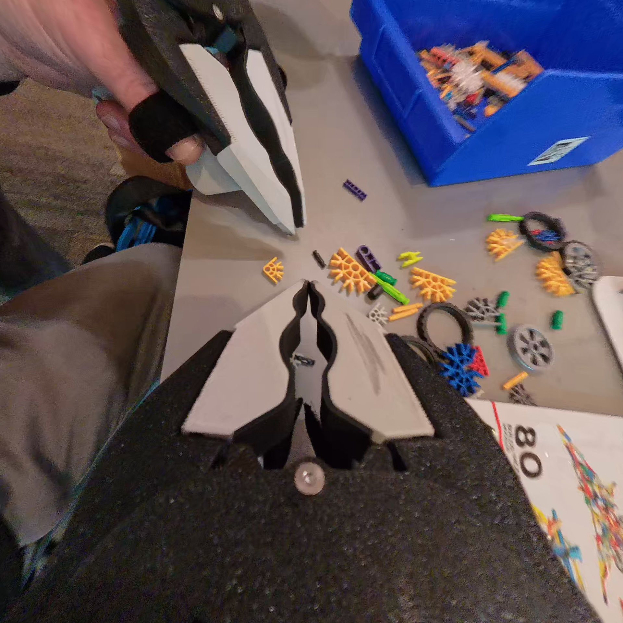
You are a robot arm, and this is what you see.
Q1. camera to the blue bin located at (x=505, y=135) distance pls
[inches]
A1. 7.8 in

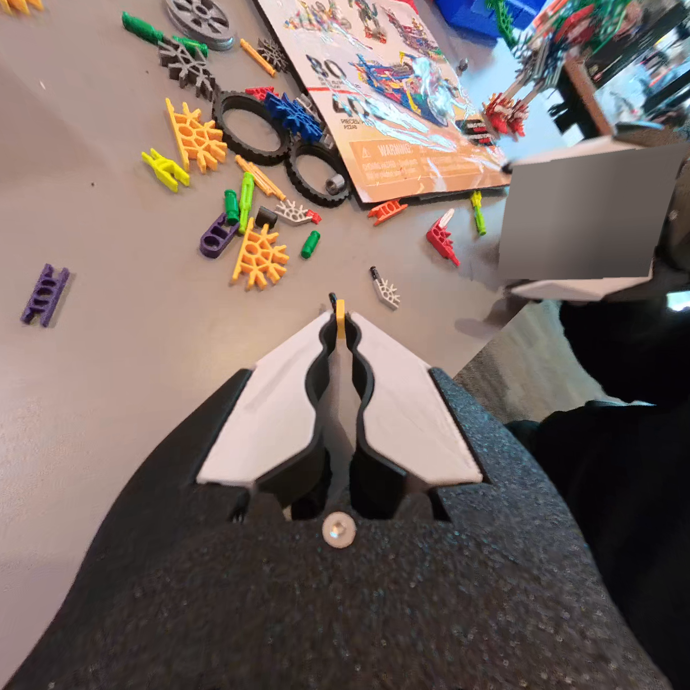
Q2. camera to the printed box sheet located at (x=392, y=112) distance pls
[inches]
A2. 9.1 in

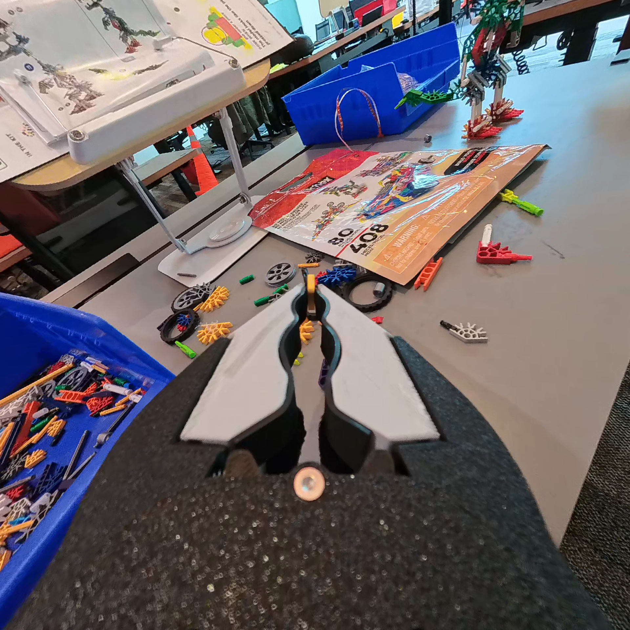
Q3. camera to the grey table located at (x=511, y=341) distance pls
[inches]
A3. 6.7 in

